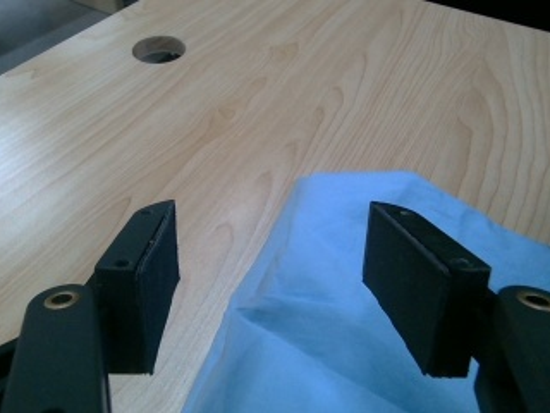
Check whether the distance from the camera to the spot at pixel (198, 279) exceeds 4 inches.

yes

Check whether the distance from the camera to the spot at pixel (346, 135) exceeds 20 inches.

no

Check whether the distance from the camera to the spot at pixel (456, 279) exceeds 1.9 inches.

yes

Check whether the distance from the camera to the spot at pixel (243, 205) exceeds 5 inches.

yes

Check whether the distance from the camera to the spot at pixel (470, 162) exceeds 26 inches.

no

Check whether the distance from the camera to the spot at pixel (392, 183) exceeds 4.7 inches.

yes

